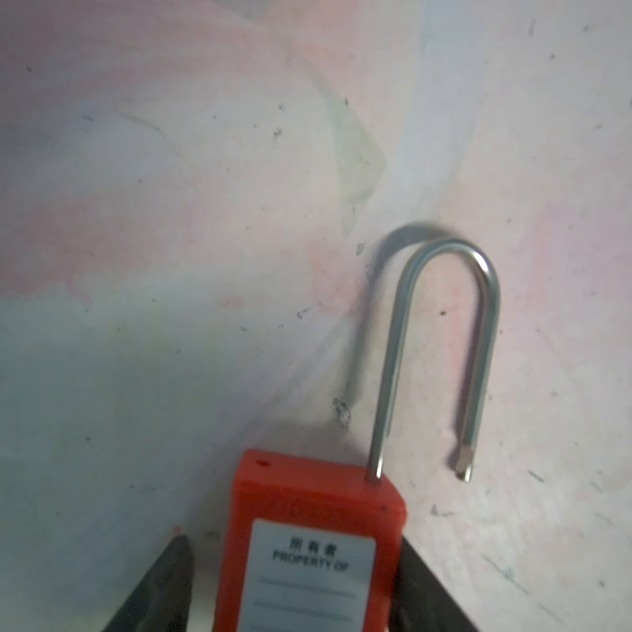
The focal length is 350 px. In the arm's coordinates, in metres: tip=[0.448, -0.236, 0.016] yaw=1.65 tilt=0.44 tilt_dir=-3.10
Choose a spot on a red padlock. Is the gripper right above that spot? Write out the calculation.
Red padlock: pixel (317, 516)
Going straight down, the gripper lands at: (281, 551)
Error right in the image ~ 0.007 m
Error up in the image ~ 0.016 m
Image right, in the arm's axes = (cos(yaw), sin(yaw)) = (cos(1.65), sin(1.65)) = (-0.079, 0.997)
Image up, in the arm's axes = (-sin(yaw), cos(yaw)) = (-0.997, -0.079)
Move = error right * image right + error up * image up = 0.007 * (-0.079, 0.997) + 0.016 * (-0.997, -0.079) = (-0.017, 0.006) m
Goal = tip + move = (0.448, -0.236) + (-0.017, 0.006) = (0.431, -0.230) m
Length of the move = sqrt((-0.017)**2 + 0.006**2) = 0.018 m
Lined up (within 0.02 m)? 0.018 < 0.02, so yes
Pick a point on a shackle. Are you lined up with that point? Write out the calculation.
Shackle: pixel (451, 244)
Going straight down, the gripper lands at: (281, 551)
Error right in the image ~ 0.045 m
Error up in the image ~ 0.076 m
Image right, in the arm's axes = (cos(yaw), sin(yaw)) = (cos(1.65), sin(1.65)) = (-0.079, 0.997)
Image up, in the arm's axes = (-sin(yaw), cos(yaw)) = (-0.997, -0.079)
Move = error right * image right + error up * image up = 0.045 * (-0.079, 0.997) + 0.076 * (-0.997, -0.079) = (-0.079, 0.039) m
Goal = tip + move = (0.448, -0.236) + (-0.079, 0.039) = (0.369, -0.197) m
Length of the move = sqrt((-0.079)**2 + 0.039**2) = 0.088 m
Lined up (within 0.02 m)? 0.088 >= 0.02, so no
